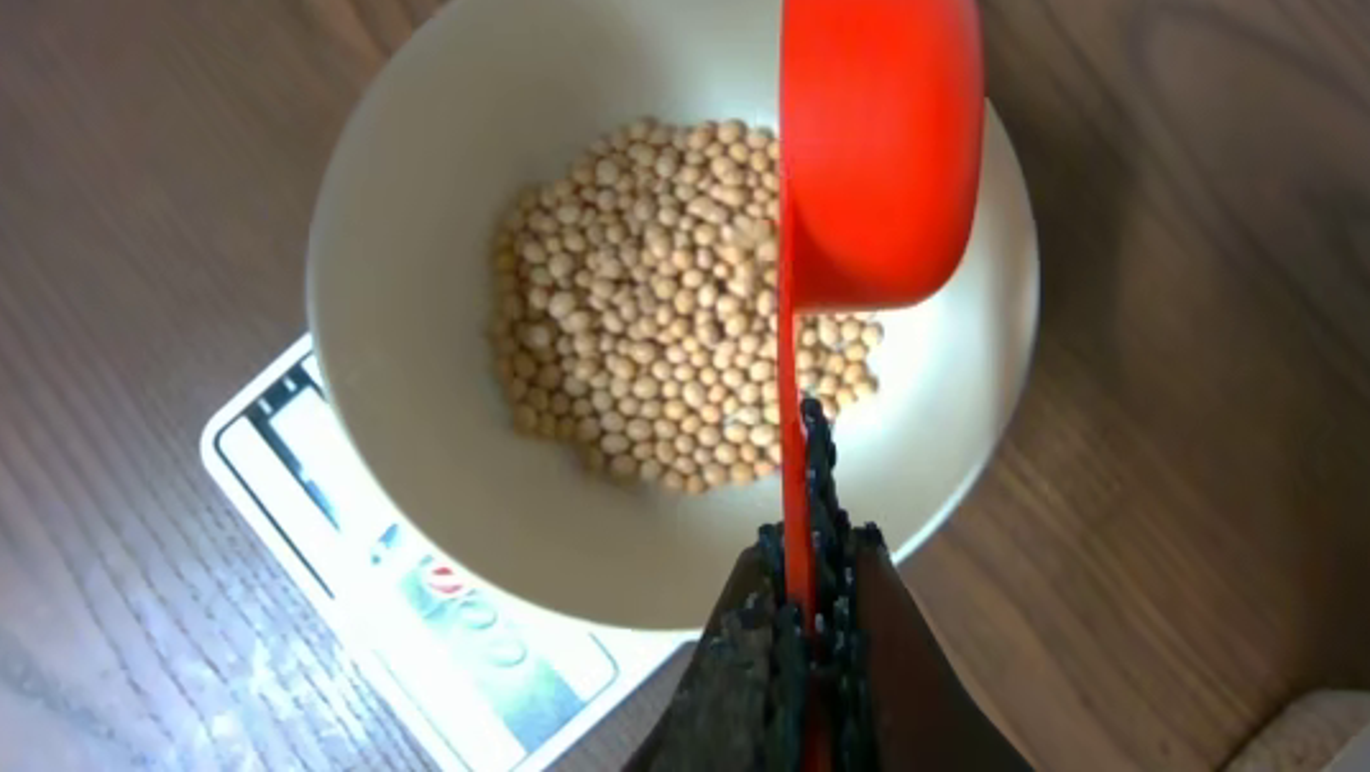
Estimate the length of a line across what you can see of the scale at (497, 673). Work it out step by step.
True size ≈ 15.5 cm
Opposite edges: (210, 421), (595, 725)
Apparent size = √((595 - 210)² + (725 - 421)²) = 491 px
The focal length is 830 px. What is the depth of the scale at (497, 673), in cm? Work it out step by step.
Depth = focal length · true size / apparent size = 830 · 15.5 / 491 = 26.2 cm
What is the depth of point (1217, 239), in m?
0.309
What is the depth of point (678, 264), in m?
0.246
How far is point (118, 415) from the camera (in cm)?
27.5
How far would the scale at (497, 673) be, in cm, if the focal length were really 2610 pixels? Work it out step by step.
Depth = focal length · true size / apparent size = 2610 · 15.5 / 491 = 82.4 cm
